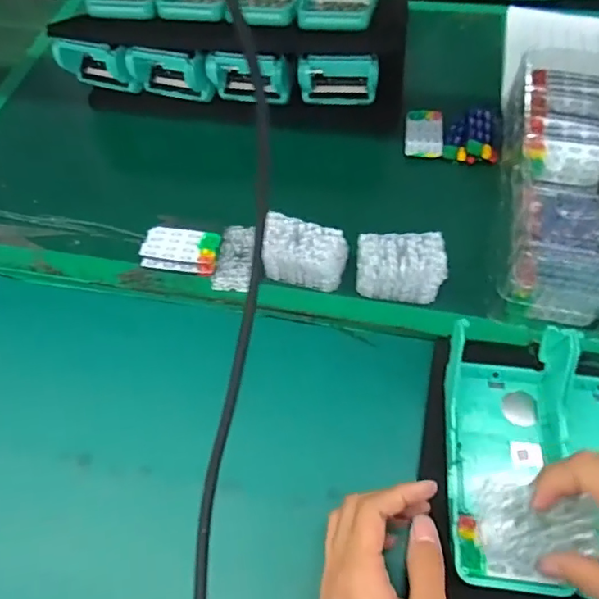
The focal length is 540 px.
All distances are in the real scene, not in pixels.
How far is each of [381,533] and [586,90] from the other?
43.6cm

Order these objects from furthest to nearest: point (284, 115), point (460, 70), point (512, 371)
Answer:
point (460, 70) > point (284, 115) > point (512, 371)

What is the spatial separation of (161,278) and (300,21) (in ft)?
1.014

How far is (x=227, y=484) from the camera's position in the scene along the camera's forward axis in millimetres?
446

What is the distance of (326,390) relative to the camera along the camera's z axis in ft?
1.532

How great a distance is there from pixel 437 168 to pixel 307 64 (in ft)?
0.556

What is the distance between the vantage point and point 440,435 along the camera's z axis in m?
0.398

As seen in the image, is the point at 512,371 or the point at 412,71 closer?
the point at 512,371

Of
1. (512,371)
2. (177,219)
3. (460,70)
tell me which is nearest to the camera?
(512,371)

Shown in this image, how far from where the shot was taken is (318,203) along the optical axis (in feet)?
2.146

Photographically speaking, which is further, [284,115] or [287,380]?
[284,115]

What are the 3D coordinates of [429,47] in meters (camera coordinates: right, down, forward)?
(0.169, -0.328, 0.702)

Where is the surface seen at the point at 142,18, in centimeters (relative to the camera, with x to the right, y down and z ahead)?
(-17.1, -30.8, 59.2)

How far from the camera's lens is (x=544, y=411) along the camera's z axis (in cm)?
40.1

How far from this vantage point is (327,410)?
46.5cm

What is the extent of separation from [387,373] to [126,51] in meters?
0.418

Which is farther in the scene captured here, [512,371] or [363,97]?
[363,97]

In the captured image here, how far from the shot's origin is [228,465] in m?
0.449

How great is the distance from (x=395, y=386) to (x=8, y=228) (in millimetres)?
387

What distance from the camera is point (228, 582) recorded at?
16.69 inches

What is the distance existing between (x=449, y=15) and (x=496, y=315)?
1.481 ft

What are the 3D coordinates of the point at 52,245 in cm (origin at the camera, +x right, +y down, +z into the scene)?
(-22.9, -5.0, 50.1)

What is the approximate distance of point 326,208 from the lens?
0.655 meters
